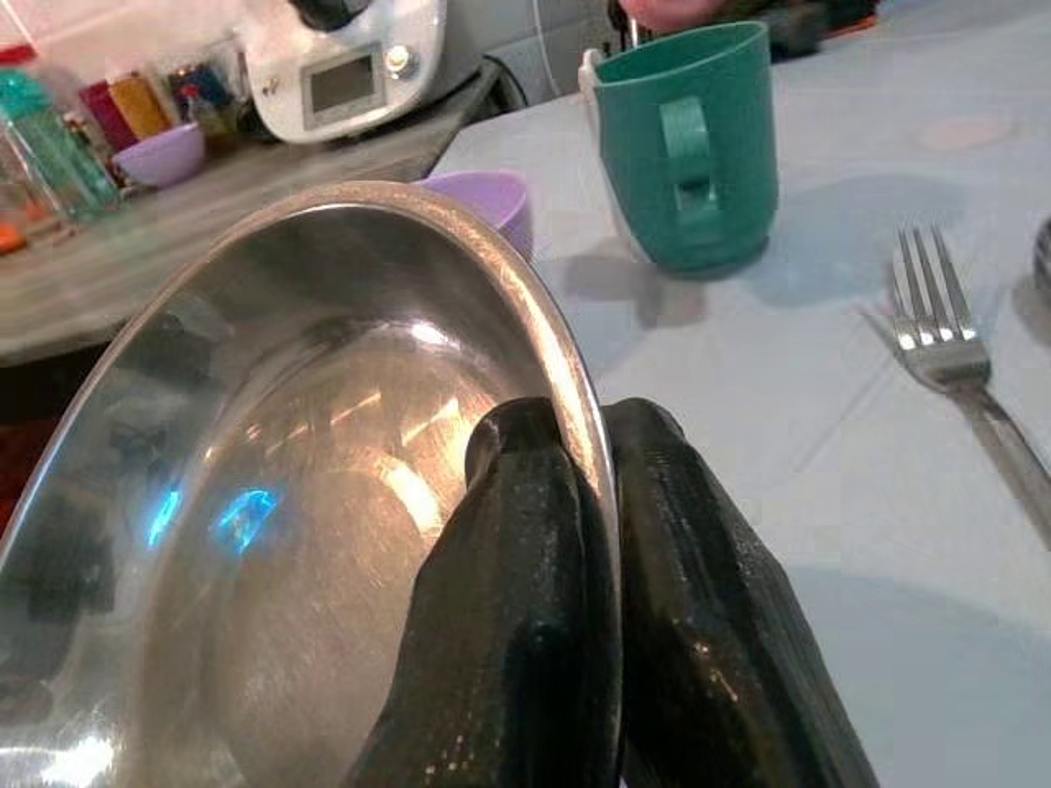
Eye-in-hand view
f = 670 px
Please check if the bowl seen at [169, 156]'s width goes beyond 4cm.
Yes
What's the real length of the bowl seen at [169, 156], longest dimension, in centimeters? Roughly is fine.
12cm
Compute the norm of the vector from the bowl seen at [169, 156] to the fork seen at [940, 343]. I need it in centimeters. Roughly is fine.
105cm
Depth estimate for the bowl seen at [169, 156], please. I need it in centimeters. Roughly is fine.
98cm
